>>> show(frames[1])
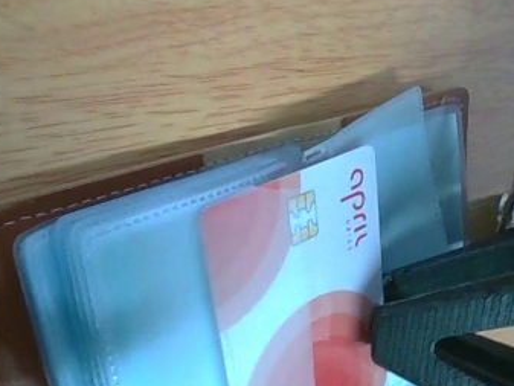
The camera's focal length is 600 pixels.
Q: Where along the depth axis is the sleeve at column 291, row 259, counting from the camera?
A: Around 13.8 centimetres
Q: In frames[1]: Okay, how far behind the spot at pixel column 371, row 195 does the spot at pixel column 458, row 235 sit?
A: Around 3.2 centimetres
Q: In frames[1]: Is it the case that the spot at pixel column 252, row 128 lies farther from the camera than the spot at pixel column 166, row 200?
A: Yes
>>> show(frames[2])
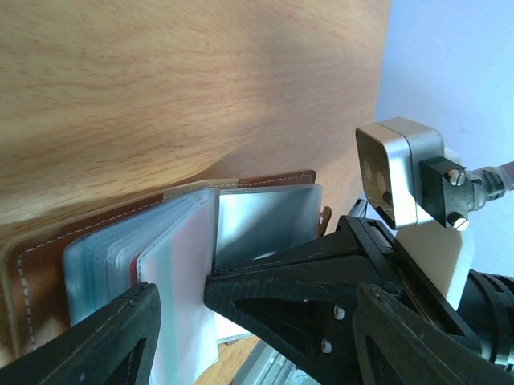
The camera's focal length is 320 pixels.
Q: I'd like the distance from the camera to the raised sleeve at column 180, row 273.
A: Around 12.3 centimetres
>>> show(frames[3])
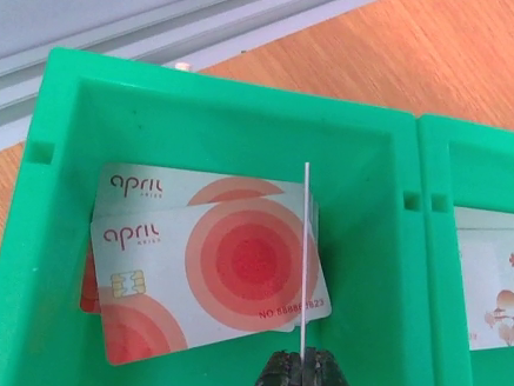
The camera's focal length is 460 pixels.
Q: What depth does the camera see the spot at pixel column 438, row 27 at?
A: Around 29.3 centimetres
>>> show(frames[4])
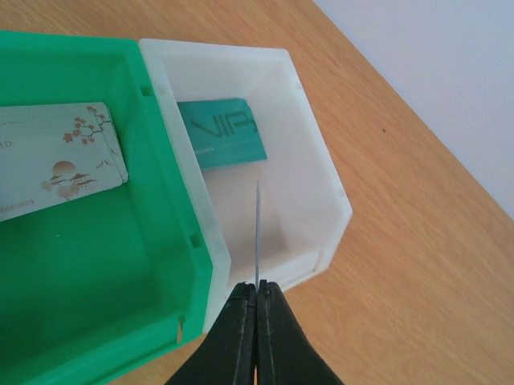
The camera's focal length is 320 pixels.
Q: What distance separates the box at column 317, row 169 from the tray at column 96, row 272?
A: Around 17.2 centimetres
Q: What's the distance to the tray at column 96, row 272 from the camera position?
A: Around 20.4 centimetres
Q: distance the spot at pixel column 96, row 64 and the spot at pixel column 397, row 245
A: Around 35.4 centimetres
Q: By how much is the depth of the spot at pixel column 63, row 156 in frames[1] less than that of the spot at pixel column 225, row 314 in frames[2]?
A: 4.2 centimetres
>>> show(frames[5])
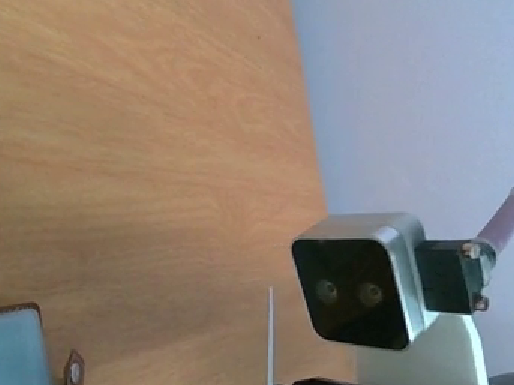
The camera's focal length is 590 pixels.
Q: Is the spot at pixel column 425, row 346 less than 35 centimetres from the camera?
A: Yes
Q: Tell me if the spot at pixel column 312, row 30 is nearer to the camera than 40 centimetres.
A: No
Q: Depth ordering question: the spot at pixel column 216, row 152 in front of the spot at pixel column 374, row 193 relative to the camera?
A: Yes
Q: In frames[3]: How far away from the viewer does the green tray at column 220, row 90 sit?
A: Around 14.9 centimetres
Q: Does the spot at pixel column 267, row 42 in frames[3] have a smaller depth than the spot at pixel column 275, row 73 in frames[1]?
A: No
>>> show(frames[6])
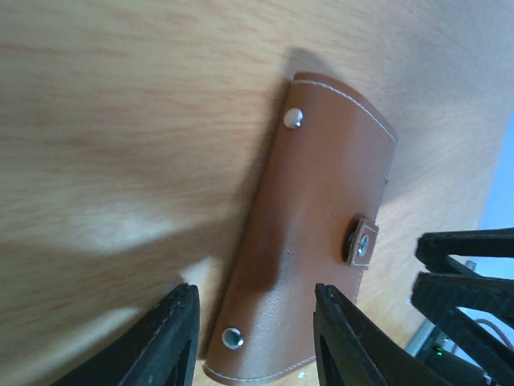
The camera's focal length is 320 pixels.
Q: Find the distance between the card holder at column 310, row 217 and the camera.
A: Around 10.5 centimetres
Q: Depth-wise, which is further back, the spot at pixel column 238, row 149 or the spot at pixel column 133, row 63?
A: The spot at pixel column 238, row 149
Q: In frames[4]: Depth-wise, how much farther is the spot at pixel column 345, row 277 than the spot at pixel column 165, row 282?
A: Around 10.9 centimetres
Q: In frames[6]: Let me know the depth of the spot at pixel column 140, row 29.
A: Around 6.9 centimetres
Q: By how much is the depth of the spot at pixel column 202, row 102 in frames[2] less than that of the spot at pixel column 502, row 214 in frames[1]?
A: 9.0 centimetres
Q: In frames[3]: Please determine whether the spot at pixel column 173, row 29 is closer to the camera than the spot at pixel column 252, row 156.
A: No
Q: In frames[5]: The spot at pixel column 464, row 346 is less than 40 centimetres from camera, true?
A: Yes
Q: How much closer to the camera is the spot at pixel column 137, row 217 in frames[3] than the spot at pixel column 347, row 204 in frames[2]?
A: 31.7 centimetres
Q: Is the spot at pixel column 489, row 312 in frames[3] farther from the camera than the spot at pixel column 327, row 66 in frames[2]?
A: No
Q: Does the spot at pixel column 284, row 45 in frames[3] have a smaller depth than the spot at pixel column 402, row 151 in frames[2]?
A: No
